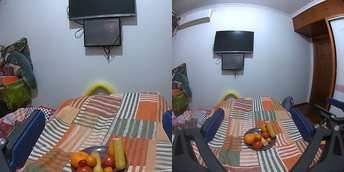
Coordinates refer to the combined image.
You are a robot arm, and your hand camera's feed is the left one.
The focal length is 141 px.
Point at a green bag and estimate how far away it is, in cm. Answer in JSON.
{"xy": [13, 91], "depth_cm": 140.6}
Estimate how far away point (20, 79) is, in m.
1.57
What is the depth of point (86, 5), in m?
1.39
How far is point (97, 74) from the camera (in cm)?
158.5
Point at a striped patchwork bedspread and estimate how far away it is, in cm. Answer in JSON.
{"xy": [130, 111], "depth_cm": 74.9}
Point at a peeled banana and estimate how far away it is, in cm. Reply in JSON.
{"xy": [98, 165], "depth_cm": 37.0}
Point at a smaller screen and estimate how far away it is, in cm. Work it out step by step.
Location: (102, 32)
Endpoints: (83, 33), (121, 32)
Size in pixels = sqrt((121 - 83)^2 + (33 - 32)^2) = 38 px
True size ≈ 40.2 cm
Depth = focal length * true size / size in pixels = 141 * 40.2 / 38 = 149.2 cm
